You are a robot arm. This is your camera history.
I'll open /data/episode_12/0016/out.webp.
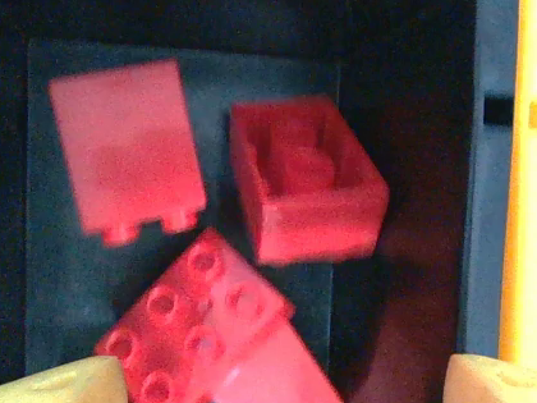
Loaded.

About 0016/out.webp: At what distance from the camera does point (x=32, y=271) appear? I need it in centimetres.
15.2

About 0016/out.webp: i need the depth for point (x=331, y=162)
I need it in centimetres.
13.9

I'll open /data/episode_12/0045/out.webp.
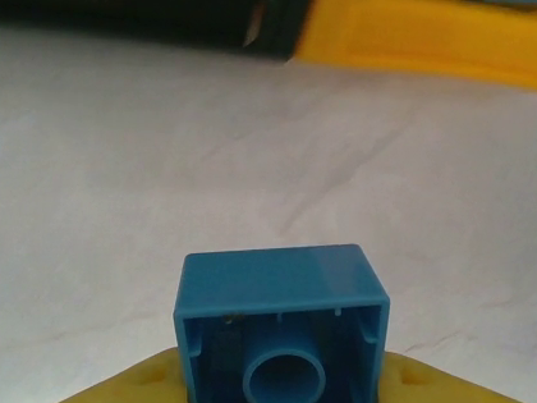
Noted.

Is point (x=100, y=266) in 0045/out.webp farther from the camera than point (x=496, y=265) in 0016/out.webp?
Yes.

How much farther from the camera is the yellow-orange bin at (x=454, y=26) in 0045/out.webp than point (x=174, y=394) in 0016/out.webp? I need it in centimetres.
3.2

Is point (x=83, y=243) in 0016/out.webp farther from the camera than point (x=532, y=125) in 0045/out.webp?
No.

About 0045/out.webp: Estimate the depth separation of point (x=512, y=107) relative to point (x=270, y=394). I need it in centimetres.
14.0

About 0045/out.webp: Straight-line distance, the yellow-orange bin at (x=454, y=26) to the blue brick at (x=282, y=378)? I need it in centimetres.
13.3

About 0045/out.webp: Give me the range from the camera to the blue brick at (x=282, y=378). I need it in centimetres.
8.3

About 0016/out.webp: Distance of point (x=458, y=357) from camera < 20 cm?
Yes.

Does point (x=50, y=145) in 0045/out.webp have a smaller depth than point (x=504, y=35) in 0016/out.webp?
No.

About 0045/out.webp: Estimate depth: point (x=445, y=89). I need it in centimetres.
21.3

